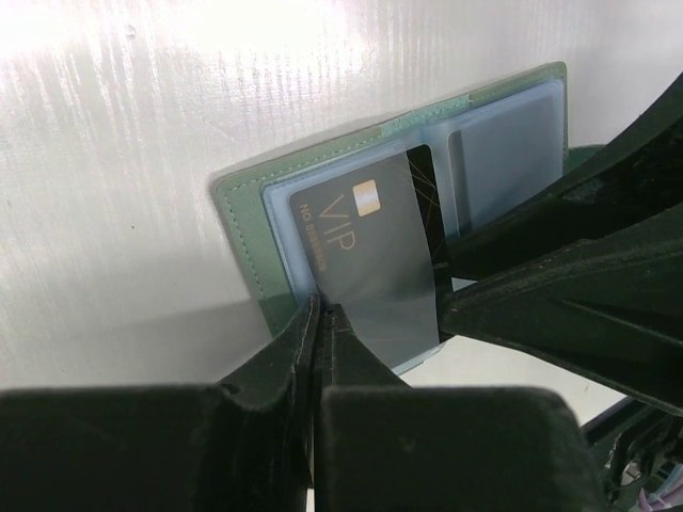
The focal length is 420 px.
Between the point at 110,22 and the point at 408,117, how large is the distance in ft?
0.305

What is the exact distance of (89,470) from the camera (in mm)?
30

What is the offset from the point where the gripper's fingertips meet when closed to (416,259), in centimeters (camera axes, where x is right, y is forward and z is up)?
(3.4, 1.3, 1.9)

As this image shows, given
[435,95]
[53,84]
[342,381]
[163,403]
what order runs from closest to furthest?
[163,403] → [342,381] → [53,84] → [435,95]

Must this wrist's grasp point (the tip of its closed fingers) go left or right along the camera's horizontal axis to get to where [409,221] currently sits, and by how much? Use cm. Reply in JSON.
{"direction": "right", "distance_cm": 3.1}

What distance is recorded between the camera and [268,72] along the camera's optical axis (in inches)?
4.83

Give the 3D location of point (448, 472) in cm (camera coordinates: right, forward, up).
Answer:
(0.7, 2.9, -1.5)

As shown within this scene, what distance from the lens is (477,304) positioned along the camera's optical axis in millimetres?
134

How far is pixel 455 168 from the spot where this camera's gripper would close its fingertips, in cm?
7.4

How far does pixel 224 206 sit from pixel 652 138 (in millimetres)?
132

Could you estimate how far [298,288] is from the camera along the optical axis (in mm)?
146

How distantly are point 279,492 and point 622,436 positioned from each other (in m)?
0.388

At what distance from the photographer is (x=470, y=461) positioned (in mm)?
30

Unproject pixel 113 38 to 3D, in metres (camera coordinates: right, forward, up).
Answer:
(-0.057, 0.102, 0.055)

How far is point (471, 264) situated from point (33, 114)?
146mm

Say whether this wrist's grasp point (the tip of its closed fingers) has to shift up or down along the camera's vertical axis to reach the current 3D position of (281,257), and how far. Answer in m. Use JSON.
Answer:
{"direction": "up", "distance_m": 0.020}

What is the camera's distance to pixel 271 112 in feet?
0.415

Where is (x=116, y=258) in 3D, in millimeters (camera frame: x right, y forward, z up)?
(-64, 117, 1)

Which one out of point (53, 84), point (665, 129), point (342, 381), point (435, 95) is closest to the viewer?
point (342, 381)

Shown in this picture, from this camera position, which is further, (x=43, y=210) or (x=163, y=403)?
(x=43, y=210)

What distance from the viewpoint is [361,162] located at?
0.143m

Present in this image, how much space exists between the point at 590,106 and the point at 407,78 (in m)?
0.110

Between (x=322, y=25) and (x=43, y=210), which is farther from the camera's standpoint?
(x=322, y=25)

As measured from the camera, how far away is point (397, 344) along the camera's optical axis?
0.170 m

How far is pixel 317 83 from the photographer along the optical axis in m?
0.131

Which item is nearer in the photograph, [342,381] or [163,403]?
[163,403]

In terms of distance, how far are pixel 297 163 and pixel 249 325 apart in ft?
0.188
